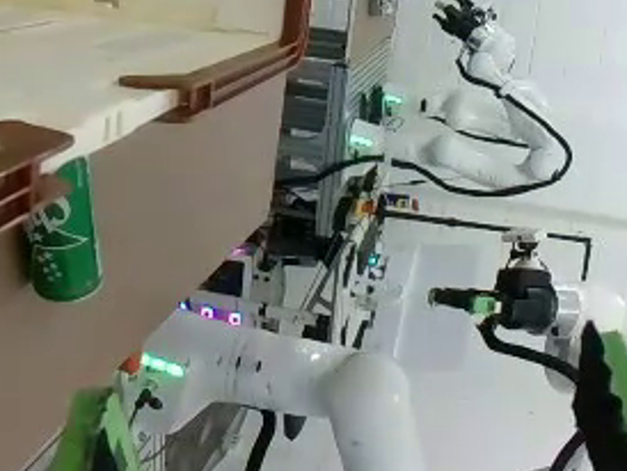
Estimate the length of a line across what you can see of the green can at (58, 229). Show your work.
Physical size ~ 4.9 cm
Endpoints: (23, 232), (94, 227)
Size in the image = sqrt((94 - 23)**2 + (232 - 227)**2) = 71 px
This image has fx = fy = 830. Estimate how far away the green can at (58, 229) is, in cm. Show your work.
Distance = focal length * physical size / size in the image = 830 * 4.9 / 71 = 57.3 cm
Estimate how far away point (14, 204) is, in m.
0.164
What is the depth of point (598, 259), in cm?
414.3
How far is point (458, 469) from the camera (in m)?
3.647
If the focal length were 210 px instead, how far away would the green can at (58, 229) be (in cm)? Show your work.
Distance = focal length * physical size / size in the image = 210 * 4.9 / 71 = 14.5 cm
